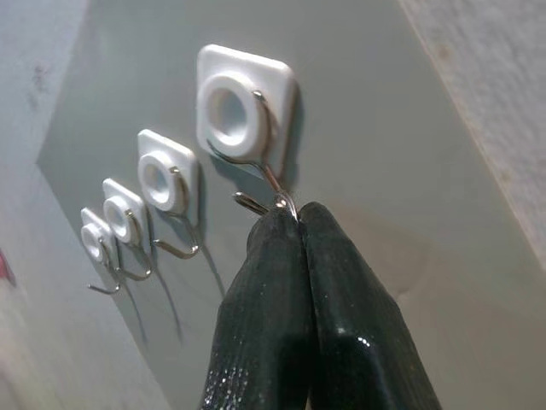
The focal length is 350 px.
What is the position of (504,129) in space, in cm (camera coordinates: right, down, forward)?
(5.4, -1.7, 8.0)

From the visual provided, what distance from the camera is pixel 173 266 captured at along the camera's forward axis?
0.201 m

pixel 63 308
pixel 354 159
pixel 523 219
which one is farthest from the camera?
pixel 63 308

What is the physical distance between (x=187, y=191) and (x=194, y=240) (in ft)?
0.091

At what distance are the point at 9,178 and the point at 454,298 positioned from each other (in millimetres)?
448

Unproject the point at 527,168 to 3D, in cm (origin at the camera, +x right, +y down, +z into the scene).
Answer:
(5.9, -0.8, 8.0)

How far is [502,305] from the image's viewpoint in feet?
0.299

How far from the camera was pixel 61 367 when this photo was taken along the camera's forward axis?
0.561 metres

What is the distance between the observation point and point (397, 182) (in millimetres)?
98

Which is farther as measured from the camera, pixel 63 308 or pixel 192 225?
pixel 63 308

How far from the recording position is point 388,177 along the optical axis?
9.9 centimetres

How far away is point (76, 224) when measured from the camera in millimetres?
289

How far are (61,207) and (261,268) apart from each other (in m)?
0.296

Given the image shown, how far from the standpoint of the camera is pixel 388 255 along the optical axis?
0.108 metres

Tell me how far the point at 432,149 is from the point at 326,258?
0.044 m

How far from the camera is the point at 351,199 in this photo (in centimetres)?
10.9

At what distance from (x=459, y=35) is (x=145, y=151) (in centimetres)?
14.3

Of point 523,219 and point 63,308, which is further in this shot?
point 63,308

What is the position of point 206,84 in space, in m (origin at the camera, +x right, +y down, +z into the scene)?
(-0.024, -0.042, 0.125)

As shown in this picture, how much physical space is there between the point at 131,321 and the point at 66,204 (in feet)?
0.369

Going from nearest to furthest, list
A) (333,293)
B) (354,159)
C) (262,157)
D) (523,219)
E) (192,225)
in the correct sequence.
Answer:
1. (333,293)
2. (523,219)
3. (354,159)
4. (262,157)
5. (192,225)

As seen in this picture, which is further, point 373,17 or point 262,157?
point 262,157

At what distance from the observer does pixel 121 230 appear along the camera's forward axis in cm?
21.8
